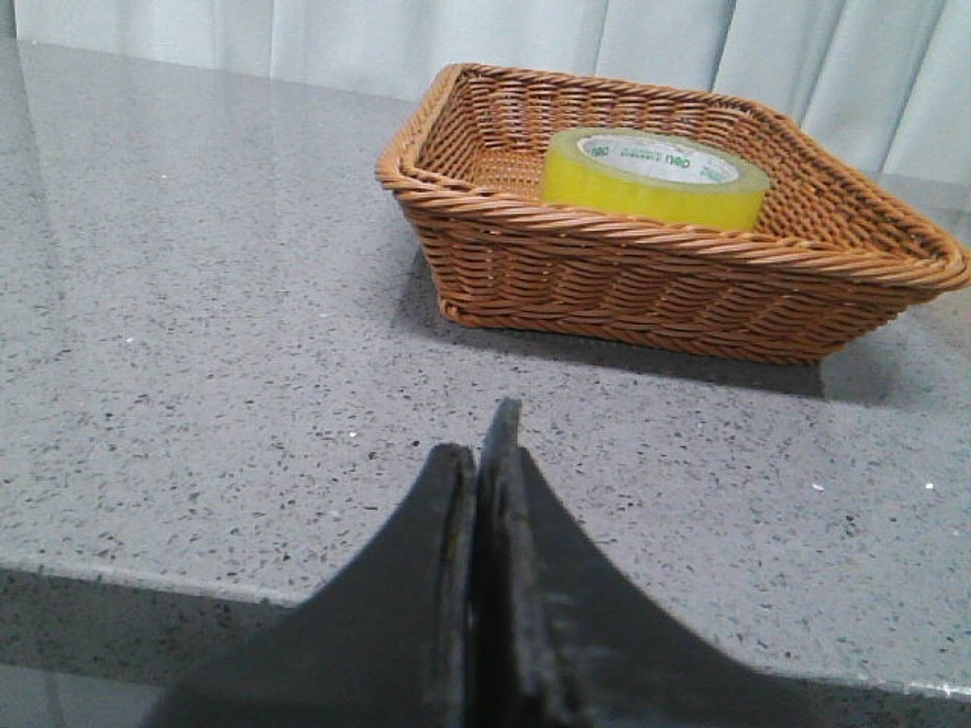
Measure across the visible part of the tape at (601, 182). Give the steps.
Real span ≈ 10.4 cm
Edge pixels: (547, 158), (764, 194)
Apparent span = √((764 - 547)² + (194 - 158)²) = 220 px
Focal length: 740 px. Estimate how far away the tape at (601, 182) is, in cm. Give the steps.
Depth = focal length × real span / apparent span = 740 × 10.4 / 220 = 35.0 cm
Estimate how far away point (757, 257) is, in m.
0.272
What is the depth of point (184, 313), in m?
0.304
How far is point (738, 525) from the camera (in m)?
0.233
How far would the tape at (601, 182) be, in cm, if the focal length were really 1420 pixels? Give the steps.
Depth = focal length × real span / apparent span = 1420 × 10.4 / 220 = 67.1 cm
